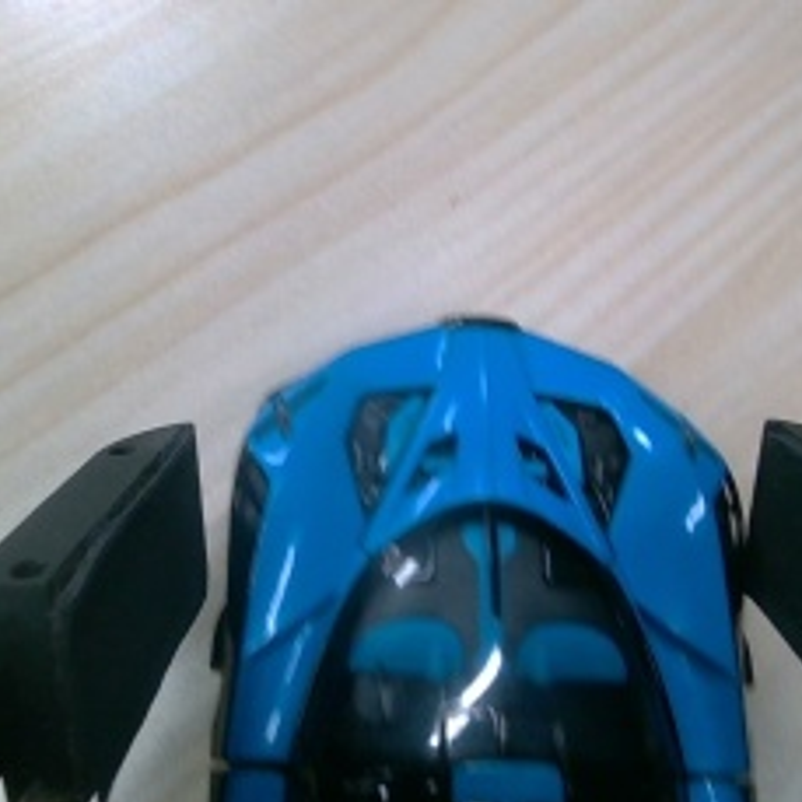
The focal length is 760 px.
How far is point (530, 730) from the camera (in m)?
0.07
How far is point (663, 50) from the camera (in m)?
0.16
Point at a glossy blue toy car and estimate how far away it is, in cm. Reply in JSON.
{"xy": [478, 649], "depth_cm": 7.3}
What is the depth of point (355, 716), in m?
0.07
